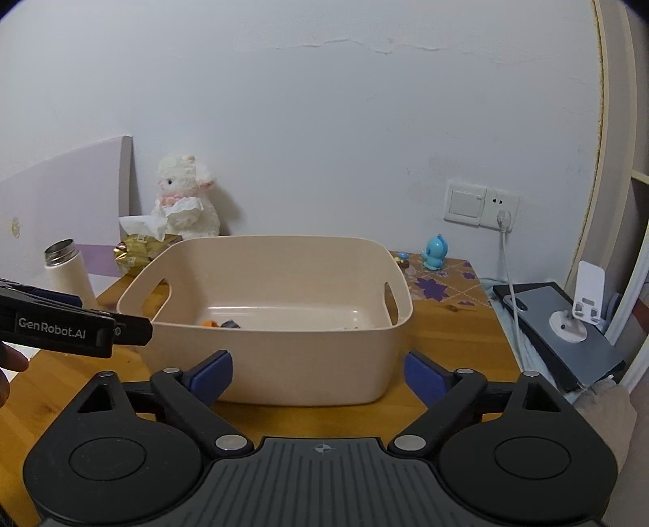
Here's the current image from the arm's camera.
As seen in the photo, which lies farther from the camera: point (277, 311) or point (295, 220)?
Point (295, 220)
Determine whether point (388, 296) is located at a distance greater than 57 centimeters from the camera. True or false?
False
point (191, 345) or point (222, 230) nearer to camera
Point (191, 345)
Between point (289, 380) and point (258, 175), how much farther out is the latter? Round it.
37 centimeters
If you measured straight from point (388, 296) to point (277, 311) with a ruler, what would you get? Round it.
17 centimeters
